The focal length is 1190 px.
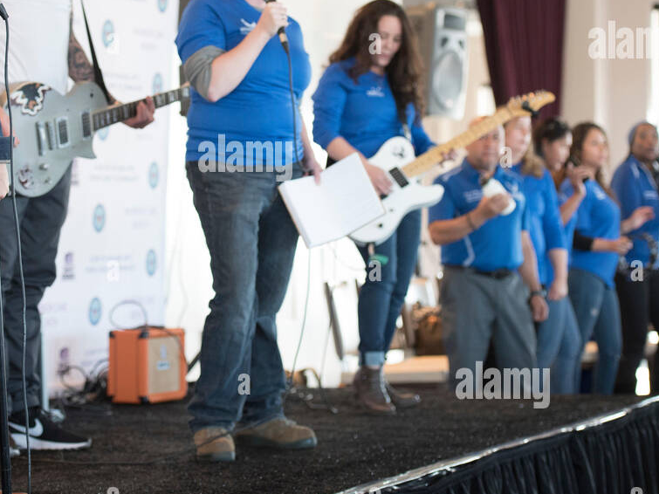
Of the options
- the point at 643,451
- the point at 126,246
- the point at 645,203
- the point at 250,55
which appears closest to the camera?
the point at 250,55

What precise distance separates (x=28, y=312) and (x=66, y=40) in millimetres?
776

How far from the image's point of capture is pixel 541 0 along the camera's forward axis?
10618mm

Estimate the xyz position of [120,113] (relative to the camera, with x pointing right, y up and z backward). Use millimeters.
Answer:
(-596, 383, -3358)

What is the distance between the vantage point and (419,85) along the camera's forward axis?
13.8ft

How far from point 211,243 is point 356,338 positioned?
4.20 m

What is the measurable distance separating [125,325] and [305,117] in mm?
1998

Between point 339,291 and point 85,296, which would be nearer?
point 85,296

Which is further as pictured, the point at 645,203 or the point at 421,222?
the point at 645,203

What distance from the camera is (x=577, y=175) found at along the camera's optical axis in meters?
5.85

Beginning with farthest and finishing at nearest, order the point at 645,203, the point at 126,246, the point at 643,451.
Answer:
the point at 645,203, the point at 126,246, the point at 643,451

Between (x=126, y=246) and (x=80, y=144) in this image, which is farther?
(x=126, y=246)

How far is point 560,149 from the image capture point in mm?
5805

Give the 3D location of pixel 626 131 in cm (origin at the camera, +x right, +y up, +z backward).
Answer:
(264, 103, -1077)

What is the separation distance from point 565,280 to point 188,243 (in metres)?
1.80

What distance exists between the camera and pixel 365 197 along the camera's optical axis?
138 inches

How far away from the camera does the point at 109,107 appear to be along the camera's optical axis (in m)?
3.37

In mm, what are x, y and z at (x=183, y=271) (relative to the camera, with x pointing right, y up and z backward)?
(-708, -121, -5751)

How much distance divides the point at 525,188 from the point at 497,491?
223 centimetres

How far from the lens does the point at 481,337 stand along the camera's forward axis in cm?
465

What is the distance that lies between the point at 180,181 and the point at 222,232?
109 inches

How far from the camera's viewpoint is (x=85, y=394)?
4.87 meters

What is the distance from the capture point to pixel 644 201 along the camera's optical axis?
6087mm
